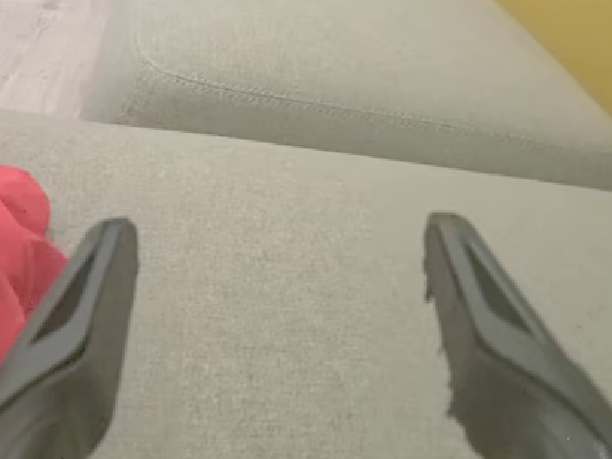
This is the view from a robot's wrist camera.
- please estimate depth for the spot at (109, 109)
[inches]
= 25
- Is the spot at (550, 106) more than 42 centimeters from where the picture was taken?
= Yes
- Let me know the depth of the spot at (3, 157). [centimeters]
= 39
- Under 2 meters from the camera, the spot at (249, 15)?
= Yes
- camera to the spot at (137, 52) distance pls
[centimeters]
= 64
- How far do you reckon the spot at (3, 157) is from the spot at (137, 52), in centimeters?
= 28
